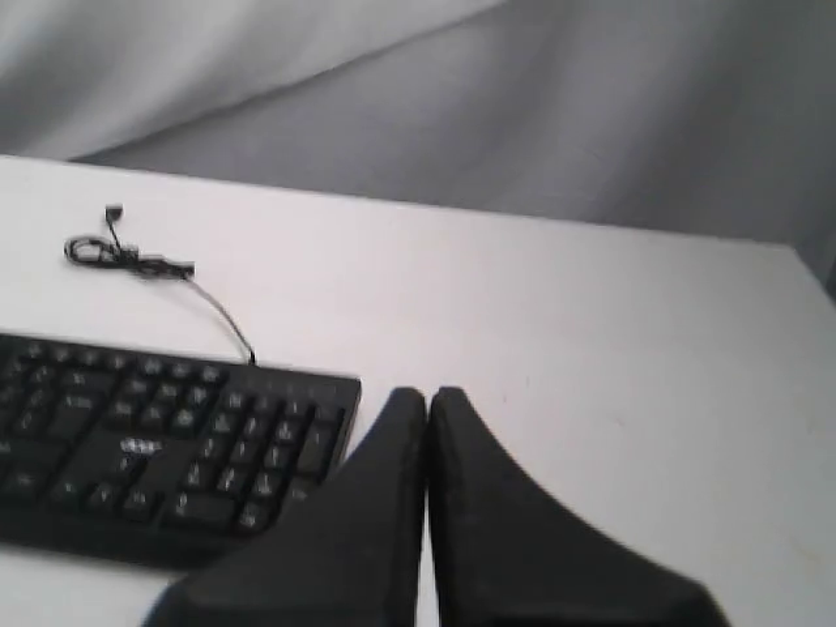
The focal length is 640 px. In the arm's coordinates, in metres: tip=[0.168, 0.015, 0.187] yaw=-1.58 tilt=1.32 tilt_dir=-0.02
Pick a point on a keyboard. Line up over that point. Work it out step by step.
Keyboard: at (144, 457)
Spot straight below the gripper: below the image
Offset right in the image ≈ -0.140 m
Offset up in the image ≈ 0.168 m
Image right, in the arm's axes = (cos(yaw), sin(yaw)) = (cos(-1.58), sin(-1.58)) = (-0.009, -1.000)
Image up, in the arm's axes = (-sin(yaw), cos(yaw)) = (1.000, -0.009)
Move = offset right × image right + offset up × image up = -0.140 × (-0.009, -1.000) + 0.168 × (1.000, -0.009) = (0.169, 0.138) m
New position = tip + move = (0.168, 0.015) + (0.169, 0.138) = (0.337, 0.153) m
Length of the move = √(0.169² + 0.138²) = 0.218 m
Lined up before the move (within 0.02 m)? 0.218 ≥ 0.02, so no
